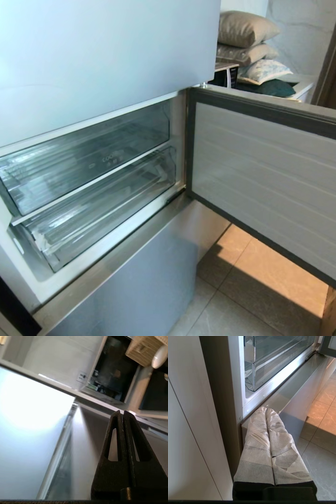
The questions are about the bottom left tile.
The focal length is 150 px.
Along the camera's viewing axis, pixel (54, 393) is 64.0 cm out.
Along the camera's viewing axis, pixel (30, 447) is 64.3 cm out.
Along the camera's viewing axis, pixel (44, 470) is 66.5 cm out.
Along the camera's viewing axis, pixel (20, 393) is 62.2 cm out.
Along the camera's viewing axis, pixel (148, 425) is 73.4 cm out.
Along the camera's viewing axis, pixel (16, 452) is 63.7 cm out.
